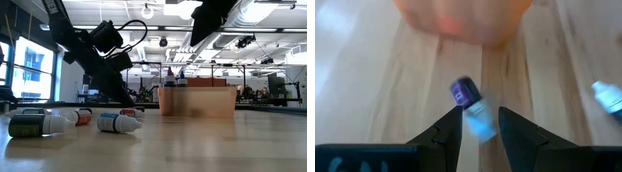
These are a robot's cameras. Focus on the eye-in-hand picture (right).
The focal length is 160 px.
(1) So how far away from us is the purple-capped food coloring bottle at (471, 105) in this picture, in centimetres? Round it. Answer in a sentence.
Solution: The distance between the lens and the purple-capped food coloring bottle at (471, 105) is 11 centimetres.
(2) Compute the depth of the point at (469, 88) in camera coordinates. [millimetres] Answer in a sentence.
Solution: Along the camera's viewing axis, the point at (469, 88) is 118 millimetres out.
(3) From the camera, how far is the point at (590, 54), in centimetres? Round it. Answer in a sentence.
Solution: Looking through the camera, the point at (590, 54) is about 16 centimetres away.
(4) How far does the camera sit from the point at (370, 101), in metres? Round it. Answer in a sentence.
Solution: From the lens, the point at (370, 101) is about 0.13 metres away.
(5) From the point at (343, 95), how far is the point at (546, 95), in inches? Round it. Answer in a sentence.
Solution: The actual distance between the point at (343, 95) and the point at (546, 95) is close to 7 inches.
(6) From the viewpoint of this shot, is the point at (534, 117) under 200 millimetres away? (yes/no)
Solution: yes
